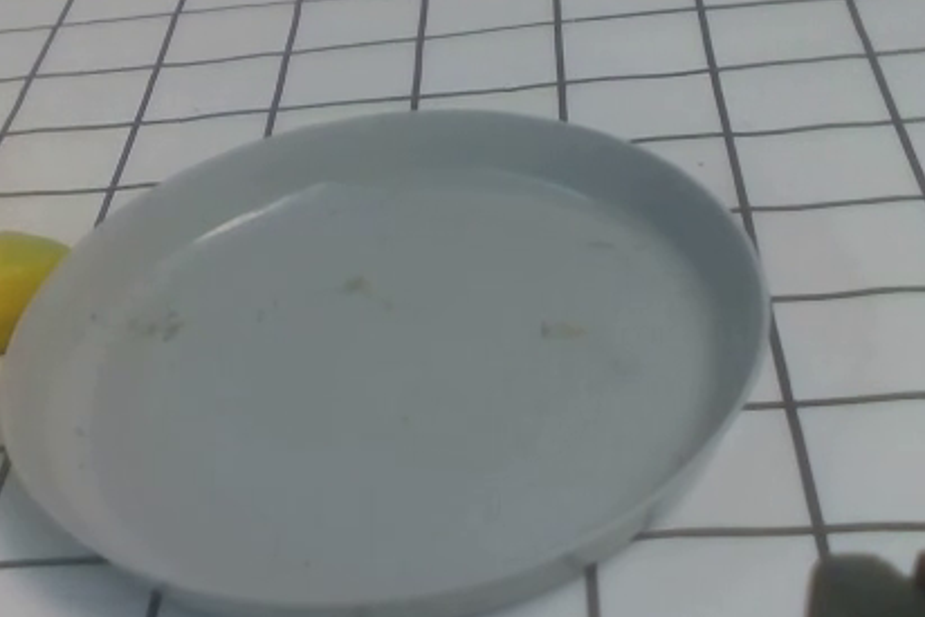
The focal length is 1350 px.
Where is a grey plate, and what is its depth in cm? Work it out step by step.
Pixel: (396, 355)
Edge pixels: (0, 410), (766, 333)
Size in pixels = sqrt((766 - 0)^2 + (410 - 333)^2) = 770 px
Actual size ≈ 18.3 cm
Depth = focal length * actual size / size in pixels = 1350 * 18.3 / 770 = 32.1 cm
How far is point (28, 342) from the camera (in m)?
0.35
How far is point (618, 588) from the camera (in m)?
0.28
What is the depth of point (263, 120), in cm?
44.1
